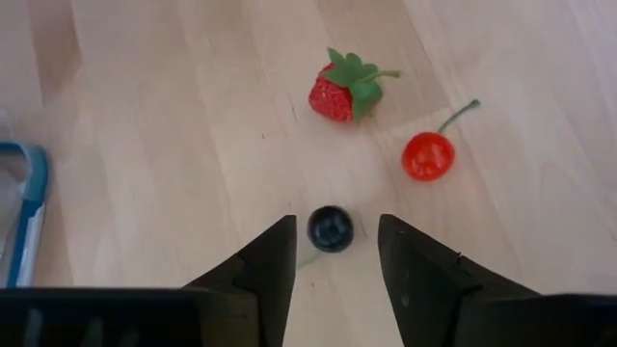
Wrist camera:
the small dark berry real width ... 2 cm.
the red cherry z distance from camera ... 14 cm.
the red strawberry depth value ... 15 cm.
